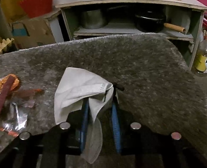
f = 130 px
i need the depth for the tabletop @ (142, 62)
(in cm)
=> The camera is 26.2 cm from the tabletop @ (142, 62).
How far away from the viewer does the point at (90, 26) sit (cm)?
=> Estimated at 75.2 cm.
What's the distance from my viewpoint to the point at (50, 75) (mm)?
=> 275 mm from the camera.
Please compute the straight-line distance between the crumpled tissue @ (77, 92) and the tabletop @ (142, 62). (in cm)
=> They're about 17.4 cm apart.
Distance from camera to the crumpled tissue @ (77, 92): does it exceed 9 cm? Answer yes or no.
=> Yes
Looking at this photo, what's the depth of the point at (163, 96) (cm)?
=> Its depth is about 20.0 cm.
